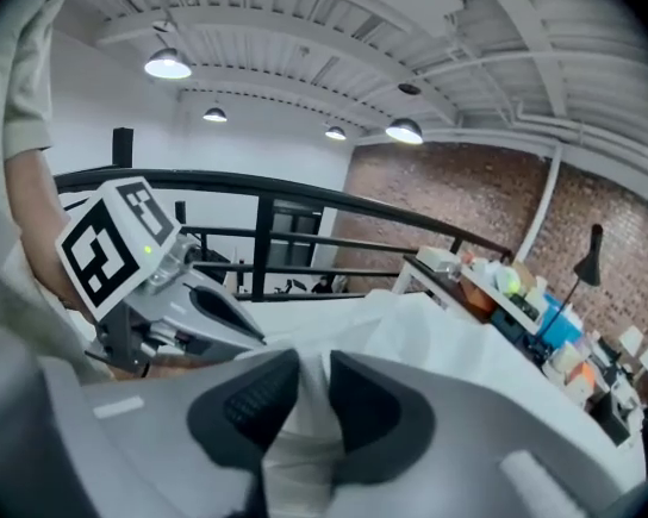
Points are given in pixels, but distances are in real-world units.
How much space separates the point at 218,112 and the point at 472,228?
5325mm

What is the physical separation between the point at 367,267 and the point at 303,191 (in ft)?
14.159

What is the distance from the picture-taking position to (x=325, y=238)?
869 millimetres

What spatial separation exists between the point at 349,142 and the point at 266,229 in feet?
20.376

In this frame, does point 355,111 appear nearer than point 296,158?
Yes

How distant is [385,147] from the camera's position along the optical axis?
4354 mm

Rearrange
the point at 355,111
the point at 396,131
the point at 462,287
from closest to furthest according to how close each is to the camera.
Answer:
the point at 462,287
the point at 396,131
the point at 355,111

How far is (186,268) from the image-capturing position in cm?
14.6

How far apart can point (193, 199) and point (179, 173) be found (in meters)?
5.069

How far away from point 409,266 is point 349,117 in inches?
220.46

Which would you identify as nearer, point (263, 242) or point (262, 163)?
point (263, 242)

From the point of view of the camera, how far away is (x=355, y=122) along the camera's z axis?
486.8 centimetres

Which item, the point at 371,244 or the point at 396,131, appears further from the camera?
the point at 396,131

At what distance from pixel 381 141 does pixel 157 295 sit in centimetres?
562.9

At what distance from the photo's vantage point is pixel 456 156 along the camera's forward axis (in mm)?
2565

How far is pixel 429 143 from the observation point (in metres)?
3.085

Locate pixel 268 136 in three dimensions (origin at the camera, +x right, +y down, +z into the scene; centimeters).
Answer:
(-158.2, -363.2, 456.9)

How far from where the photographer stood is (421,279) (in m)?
0.871

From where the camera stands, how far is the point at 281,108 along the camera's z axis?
4274 mm

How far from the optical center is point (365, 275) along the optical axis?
3.494 ft

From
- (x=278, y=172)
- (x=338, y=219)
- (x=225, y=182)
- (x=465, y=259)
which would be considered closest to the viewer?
(x=225, y=182)

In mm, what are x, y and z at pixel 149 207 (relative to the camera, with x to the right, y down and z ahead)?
(-130, -40, 98)

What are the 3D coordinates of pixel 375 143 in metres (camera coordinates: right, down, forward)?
(1.554, -3.403, 4.727)
